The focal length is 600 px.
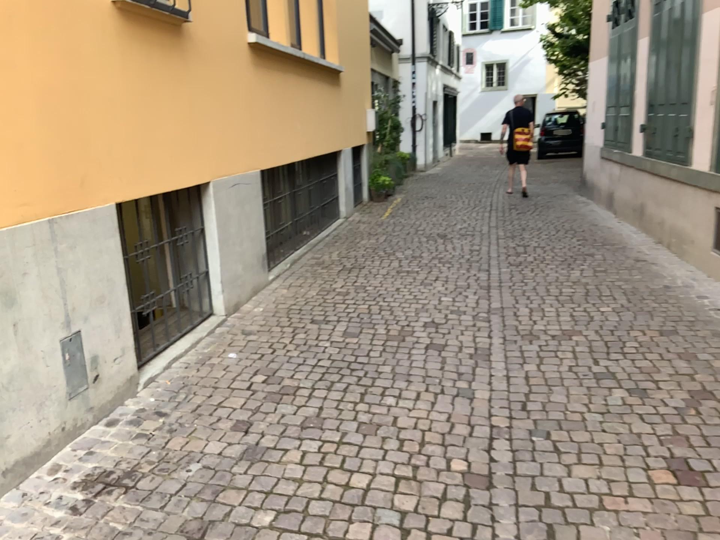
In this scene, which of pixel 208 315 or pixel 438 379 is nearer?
pixel 438 379

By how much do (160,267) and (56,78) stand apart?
1.38 metres

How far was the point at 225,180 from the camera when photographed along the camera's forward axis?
4477 millimetres

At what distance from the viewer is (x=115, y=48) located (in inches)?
121

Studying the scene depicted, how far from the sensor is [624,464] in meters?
2.56

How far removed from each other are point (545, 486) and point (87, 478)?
190cm

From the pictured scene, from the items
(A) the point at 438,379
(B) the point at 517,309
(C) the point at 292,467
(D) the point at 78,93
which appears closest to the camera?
(C) the point at 292,467

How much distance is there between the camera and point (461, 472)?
2564 millimetres

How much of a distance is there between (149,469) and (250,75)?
3.36 metres

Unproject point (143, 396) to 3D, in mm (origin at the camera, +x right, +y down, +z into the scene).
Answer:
(-1132, 679, 3244)

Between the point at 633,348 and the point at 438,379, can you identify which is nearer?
the point at 438,379

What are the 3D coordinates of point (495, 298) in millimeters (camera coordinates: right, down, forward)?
(1140, 225, 4875)

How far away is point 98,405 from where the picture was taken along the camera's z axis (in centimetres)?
298

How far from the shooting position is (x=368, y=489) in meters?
2.44

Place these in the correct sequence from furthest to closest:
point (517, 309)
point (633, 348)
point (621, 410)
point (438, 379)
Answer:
point (517, 309), point (633, 348), point (438, 379), point (621, 410)

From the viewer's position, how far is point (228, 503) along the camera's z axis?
7.75ft

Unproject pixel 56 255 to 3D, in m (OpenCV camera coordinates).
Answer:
(-1.31, -0.06, 2.66)

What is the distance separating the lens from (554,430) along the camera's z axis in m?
2.86

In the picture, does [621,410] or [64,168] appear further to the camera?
[621,410]

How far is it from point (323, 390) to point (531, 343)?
1.47 meters

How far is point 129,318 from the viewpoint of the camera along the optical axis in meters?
3.27

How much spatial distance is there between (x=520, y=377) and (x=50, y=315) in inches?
96.6

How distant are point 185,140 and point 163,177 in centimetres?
38
